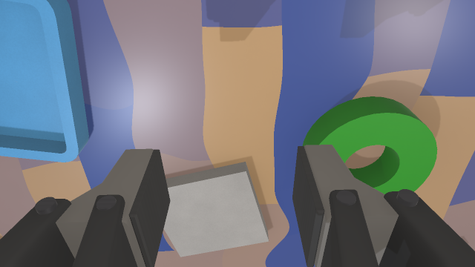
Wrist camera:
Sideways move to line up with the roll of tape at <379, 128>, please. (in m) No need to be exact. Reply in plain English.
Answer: To be in line with the roll of tape at <379, 128>, the fingertips should slide 0.08 metres right.
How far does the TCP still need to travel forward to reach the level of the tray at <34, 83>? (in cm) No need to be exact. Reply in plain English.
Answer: The gripper's remaining advance to be level with the tray at <34, 83> is 7 centimetres.
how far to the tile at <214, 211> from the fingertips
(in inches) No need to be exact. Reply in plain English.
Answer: From the fingertips, the distance to the tile at <214, 211> comes to 4 inches.
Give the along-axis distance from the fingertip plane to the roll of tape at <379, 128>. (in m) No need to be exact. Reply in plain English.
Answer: Along the gripper's pointing direction, the roll of tape at <379, 128> lies ahead of the fingertips by 0.05 metres.
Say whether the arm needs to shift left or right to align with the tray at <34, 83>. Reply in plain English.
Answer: Aligning the TCP with the tray at <34, 83> requires a shift to the left.
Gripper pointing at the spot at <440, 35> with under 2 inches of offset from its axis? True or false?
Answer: false
